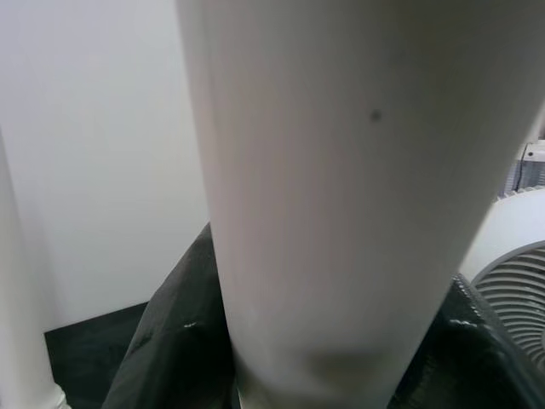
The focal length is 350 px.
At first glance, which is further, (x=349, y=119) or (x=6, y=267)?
(x=6, y=267)

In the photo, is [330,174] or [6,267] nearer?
[330,174]

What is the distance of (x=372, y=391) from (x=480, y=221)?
0.04 m

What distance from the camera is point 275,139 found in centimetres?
5.1

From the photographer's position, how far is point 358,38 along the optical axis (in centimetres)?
4.2

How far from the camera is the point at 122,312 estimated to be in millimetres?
531

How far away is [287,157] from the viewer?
2.02 inches

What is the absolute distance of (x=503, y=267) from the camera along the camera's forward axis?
16.28 inches

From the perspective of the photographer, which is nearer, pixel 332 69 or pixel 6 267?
pixel 332 69

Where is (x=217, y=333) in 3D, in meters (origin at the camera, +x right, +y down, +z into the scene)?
(-0.010, 0.022, 0.058)

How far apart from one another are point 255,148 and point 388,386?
4.8cm

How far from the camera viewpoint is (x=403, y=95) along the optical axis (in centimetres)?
4.5

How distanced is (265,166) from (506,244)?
0.47 m

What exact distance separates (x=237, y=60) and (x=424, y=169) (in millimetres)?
31

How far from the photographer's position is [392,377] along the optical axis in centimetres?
6.0

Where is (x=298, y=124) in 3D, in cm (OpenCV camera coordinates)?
(0.3, -1.1, 4.9)

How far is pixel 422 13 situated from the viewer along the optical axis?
4.0 cm

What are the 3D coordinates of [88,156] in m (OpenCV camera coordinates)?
(-0.250, -0.062, 0.465)

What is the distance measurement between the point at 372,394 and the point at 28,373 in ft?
1.09

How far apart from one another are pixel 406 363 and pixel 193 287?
4.0 centimetres

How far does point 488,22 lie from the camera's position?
0.131ft
